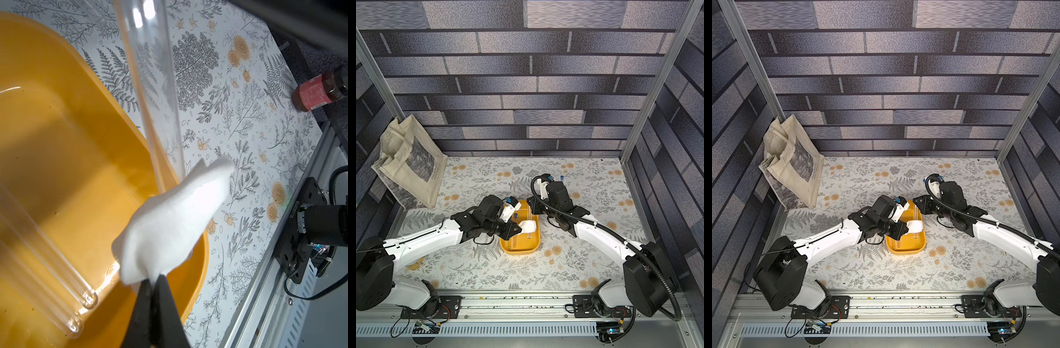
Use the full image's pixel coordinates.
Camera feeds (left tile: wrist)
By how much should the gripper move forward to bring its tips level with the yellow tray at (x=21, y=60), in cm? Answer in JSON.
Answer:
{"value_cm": 11.4}
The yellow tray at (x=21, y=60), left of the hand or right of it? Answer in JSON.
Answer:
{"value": "left"}
